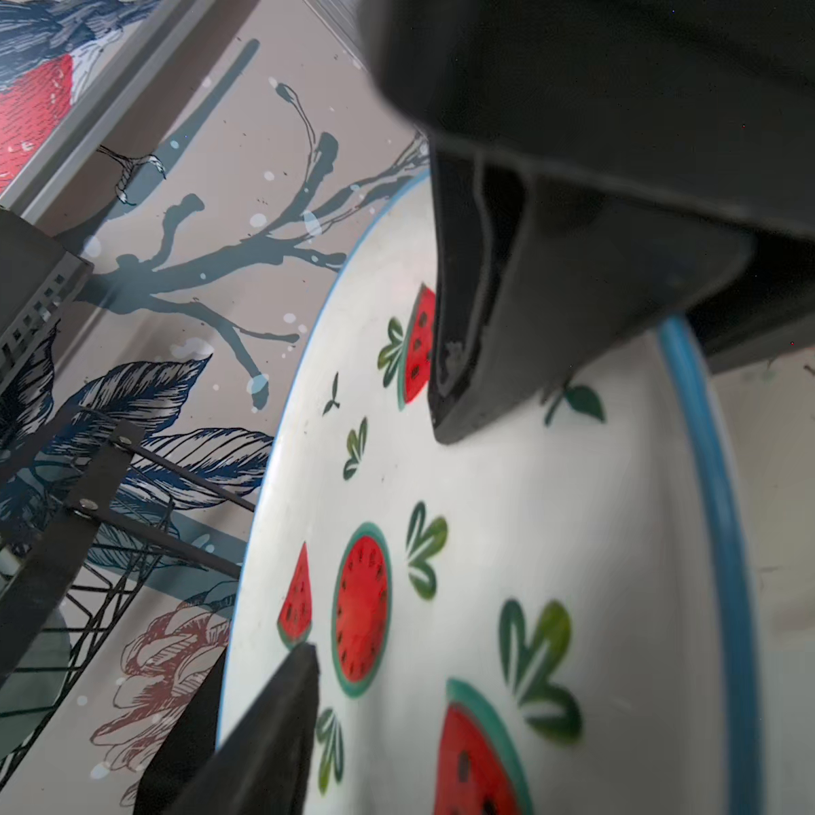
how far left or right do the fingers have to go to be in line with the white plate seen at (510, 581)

0.014 metres to the right.

